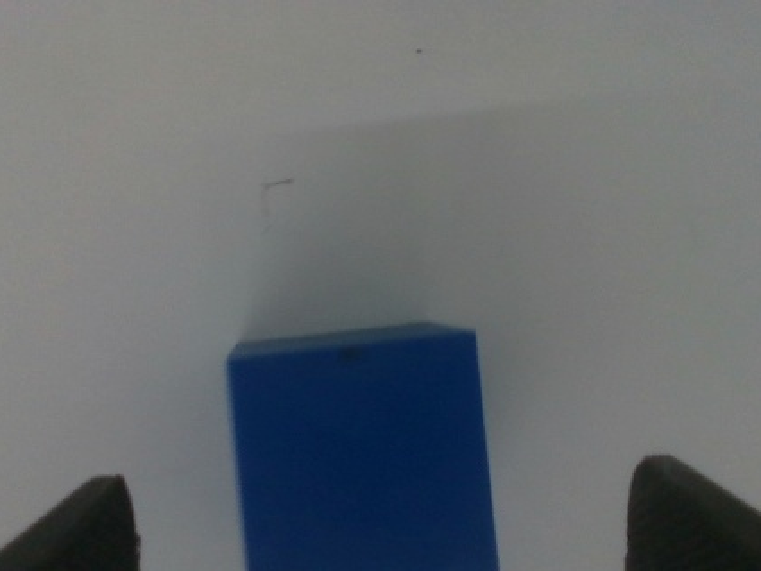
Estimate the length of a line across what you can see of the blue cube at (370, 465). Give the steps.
True size ~ 5.2 cm
Edge pixels: (239, 479), (485, 454)
Apparent size = sqrt((485 - 239)**2 + (479 - 454)**2) = 247 px
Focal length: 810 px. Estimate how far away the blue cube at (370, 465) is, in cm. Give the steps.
Distance from the camera = focal length * true size / apparent size = 810 * 5.2 / 247 = 17.1 cm
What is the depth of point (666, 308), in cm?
22.7
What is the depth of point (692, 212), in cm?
22.8
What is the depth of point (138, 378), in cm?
20.9
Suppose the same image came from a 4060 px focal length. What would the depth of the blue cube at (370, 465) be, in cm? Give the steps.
Distance from the camera = focal length * true size / apparent size = 4060 * 5.2 / 247 = 85.5 cm
